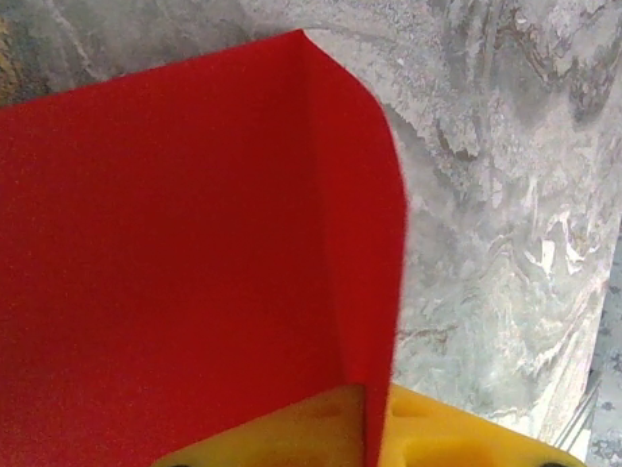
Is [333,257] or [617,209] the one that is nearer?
[333,257]

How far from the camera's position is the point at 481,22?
7.51 inches

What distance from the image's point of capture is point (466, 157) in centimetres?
20.6

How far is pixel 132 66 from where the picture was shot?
9.7 centimetres

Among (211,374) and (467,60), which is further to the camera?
(467,60)

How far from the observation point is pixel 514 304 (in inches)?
11.62

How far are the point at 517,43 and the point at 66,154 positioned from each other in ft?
0.642

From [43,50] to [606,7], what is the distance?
0.334m

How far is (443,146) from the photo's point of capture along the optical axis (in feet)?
0.623

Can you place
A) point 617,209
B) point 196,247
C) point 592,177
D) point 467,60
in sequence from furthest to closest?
point 617,209
point 592,177
point 467,60
point 196,247

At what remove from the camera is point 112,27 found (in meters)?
0.093

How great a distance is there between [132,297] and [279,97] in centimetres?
5.1

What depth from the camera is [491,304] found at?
266 mm

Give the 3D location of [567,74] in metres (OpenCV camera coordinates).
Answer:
(0.142, -0.088, 0.279)

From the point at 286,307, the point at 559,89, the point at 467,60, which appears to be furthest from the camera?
the point at 559,89

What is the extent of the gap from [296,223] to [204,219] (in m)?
0.025

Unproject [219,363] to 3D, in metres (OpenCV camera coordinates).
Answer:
(-0.020, 0.029, 0.123)

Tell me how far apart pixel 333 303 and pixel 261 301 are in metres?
0.022

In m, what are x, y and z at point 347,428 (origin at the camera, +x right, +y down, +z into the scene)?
(0.005, 0.027, 0.073)

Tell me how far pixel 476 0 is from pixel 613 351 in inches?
21.69

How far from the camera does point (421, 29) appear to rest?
0.162 metres

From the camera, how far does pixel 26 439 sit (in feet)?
0.326

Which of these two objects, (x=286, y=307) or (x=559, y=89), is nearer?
(x=286, y=307)
